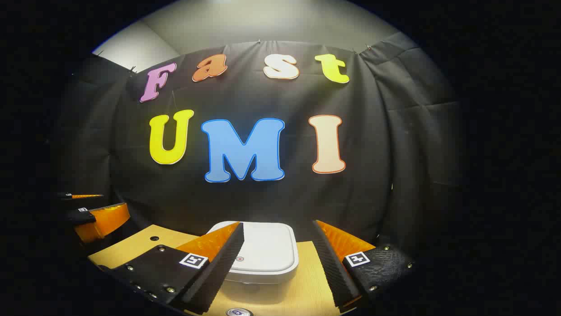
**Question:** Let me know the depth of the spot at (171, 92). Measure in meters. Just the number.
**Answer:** 0.548

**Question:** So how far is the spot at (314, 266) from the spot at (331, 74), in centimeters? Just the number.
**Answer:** 102.7

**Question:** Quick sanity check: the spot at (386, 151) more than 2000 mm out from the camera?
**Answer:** nope

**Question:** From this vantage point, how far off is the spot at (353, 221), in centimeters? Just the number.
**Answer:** 65.0

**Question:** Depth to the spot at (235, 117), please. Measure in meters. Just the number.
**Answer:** 0.584

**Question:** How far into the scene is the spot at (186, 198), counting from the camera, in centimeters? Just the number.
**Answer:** 55.9

